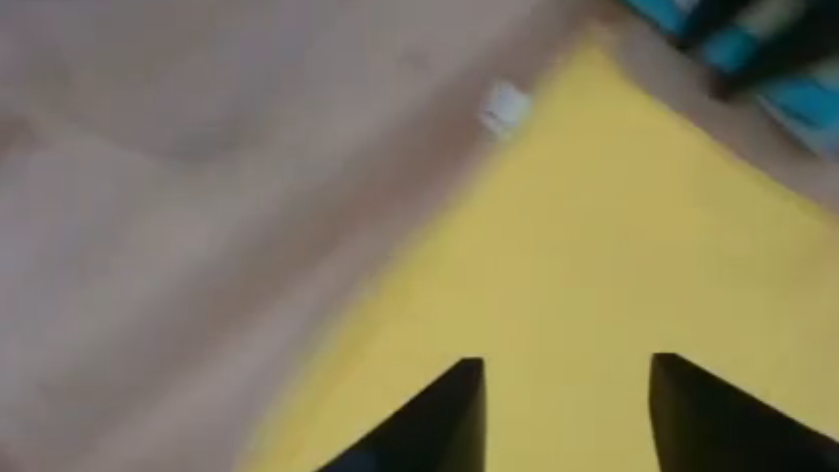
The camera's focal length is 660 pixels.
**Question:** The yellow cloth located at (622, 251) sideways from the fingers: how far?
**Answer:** Right by 4.1 centimetres

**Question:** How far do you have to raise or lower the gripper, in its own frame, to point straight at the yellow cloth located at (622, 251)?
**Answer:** Down by 3.4 centimetres

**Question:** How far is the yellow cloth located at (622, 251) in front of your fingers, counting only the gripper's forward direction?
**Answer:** 17.4 centimetres

